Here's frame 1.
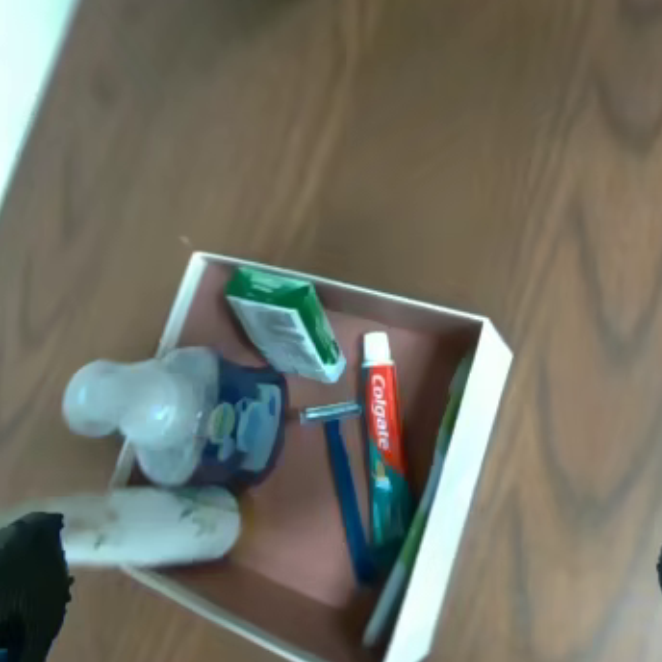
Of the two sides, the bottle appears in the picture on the left.
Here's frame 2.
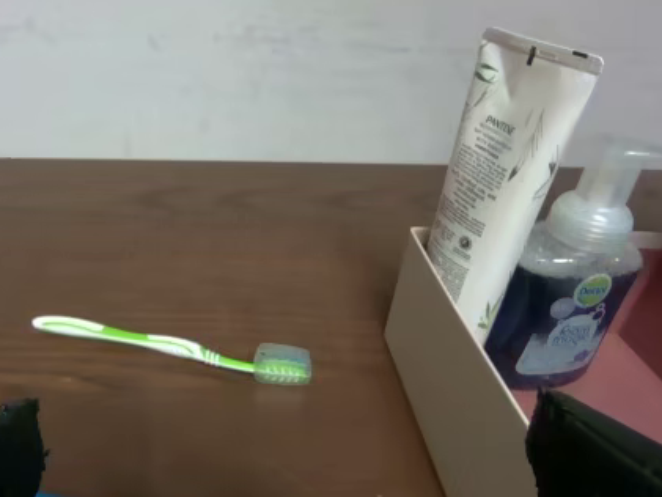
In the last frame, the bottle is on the right.
